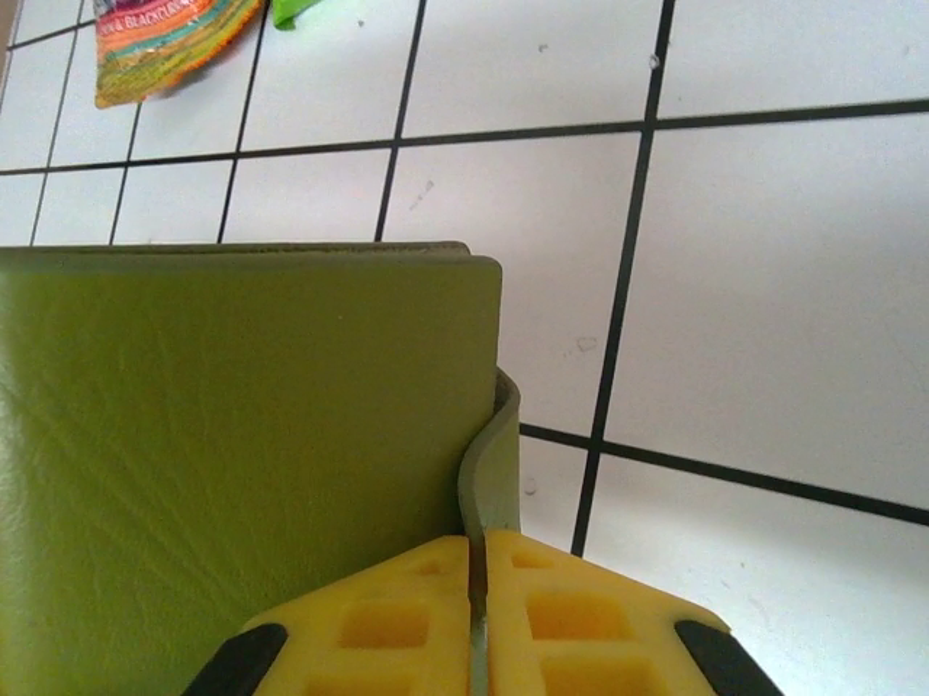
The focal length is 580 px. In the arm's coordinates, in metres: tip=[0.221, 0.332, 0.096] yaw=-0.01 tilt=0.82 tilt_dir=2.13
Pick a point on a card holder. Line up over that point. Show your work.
Card holder: at (232, 421)
Where the gripper would land: (625, 521)
Offset right in the image ≈ -0.010 m
Offset up in the image ≈ 0.022 m
Image right, in the arm's axes = (cos(yaw), sin(yaw)) = (cos(-0.01), sin(-0.01)) = (1.000, -0.010)
Image up, in the arm's axes = (-sin(yaw), cos(yaw)) = (0.010, 1.000)
Move = offset right × image right + offset up × image up = -0.010 × (1.000, -0.010) + 0.022 × (0.010, 1.000) = (-0.010, 0.022) m
Goal = tip + move = (0.221, 0.332) + (-0.010, 0.022) = (0.211, 0.354) m
Length of the move = √((-0.010)² + 0.022²) = 0.024 m
Lined up before the move (within 0.02 m)? 0.024 ≥ 0.02, so no
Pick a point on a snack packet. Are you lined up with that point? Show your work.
Snack packet: at (161, 36)
Where the gripper would land: (625, 521)
Offset right in the image ≈ -0.192 m
Offset up in the image ≈ 0.219 m
Image right, in the arm's axes = (cos(yaw), sin(yaw)) = (cos(-0.01), sin(-0.01)) = (1.000, -0.010)
Image up, in the arm's axes = (-sin(yaw), cos(yaw)) = (0.010, 1.000)
Move = offset right × image right + offset up × image up = -0.192 × (1.000, -0.010) + 0.219 × (0.010, 1.000) = (-0.190, 0.221) m
Goal = tip + move = (0.221, 0.332) + (-0.190, 0.221) = (0.031, 0.553) m
Length of the move = √((-0.190)² + 0.221²) = 0.291 m
Lined up (within 0.02 m)? 0.291 ≥ 0.02, so no
